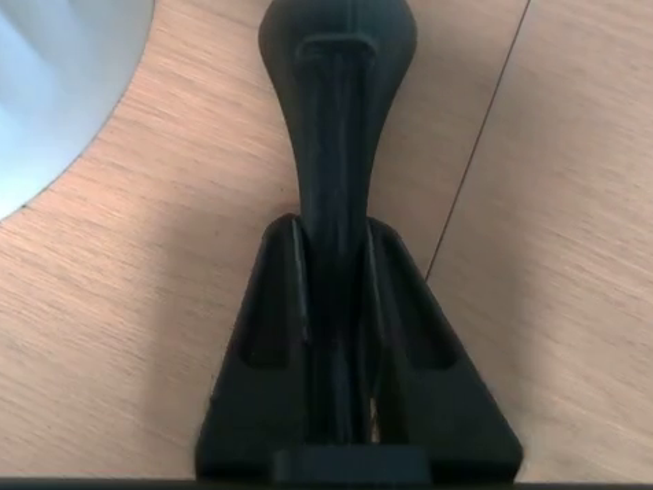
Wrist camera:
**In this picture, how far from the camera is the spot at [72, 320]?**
12.6 cm

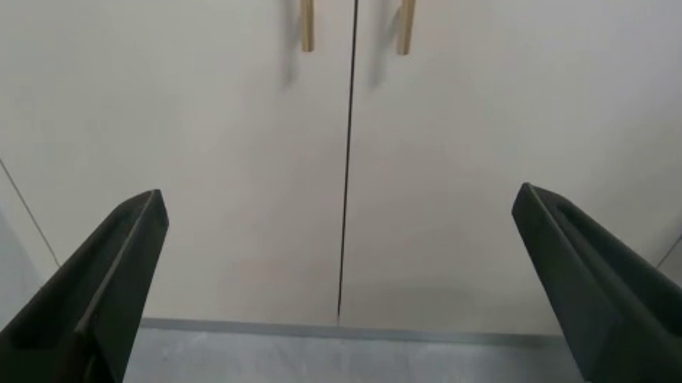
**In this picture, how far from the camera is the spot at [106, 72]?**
43.6 cm

